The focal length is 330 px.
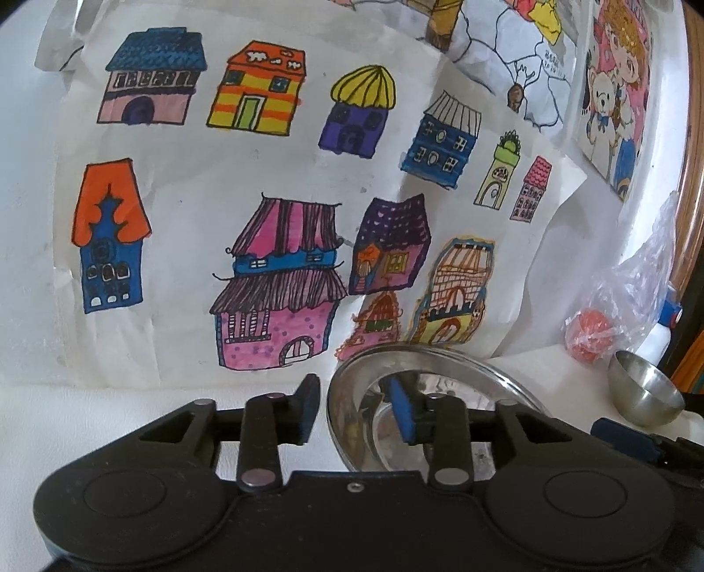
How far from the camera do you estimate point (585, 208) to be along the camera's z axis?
304mm

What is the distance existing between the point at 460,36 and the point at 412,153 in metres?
0.091

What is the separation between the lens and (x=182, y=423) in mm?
79

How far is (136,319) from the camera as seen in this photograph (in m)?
0.151

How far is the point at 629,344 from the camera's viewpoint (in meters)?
0.324

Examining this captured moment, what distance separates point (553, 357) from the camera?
36.7 centimetres

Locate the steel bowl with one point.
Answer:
(647, 396)

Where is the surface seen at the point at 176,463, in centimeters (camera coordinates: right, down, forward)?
(-3.9, 3.5, 5.8)

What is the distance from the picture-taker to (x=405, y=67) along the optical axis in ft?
0.478

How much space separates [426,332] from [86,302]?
23.3 centimetres

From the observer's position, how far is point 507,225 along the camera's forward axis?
25.0 centimetres

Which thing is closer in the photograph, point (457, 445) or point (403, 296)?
point (457, 445)

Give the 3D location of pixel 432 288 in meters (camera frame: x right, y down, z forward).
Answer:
(0.057, -0.012, 0.240)

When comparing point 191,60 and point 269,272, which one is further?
point 269,272

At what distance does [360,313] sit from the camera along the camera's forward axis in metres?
0.216

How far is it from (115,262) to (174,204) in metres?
0.043

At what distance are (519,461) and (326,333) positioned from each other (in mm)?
166

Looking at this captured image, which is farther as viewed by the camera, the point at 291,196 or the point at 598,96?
the point at 598,96
